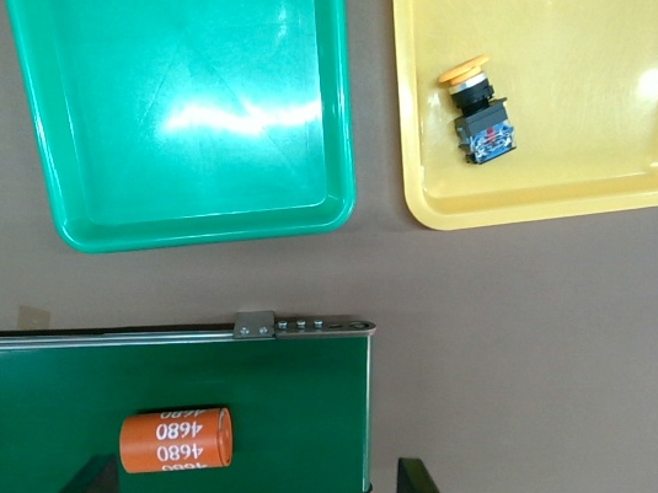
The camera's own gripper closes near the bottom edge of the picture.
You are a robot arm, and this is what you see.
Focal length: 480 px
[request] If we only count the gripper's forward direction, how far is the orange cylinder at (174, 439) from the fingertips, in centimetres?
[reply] approx. 20.3 cm
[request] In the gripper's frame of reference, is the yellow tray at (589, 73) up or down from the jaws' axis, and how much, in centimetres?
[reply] 21.9 cm up
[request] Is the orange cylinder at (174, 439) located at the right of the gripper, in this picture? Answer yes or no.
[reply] no
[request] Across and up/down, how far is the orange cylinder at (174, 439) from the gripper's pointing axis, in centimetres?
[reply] 8.1 cm left and 7.6 cm down
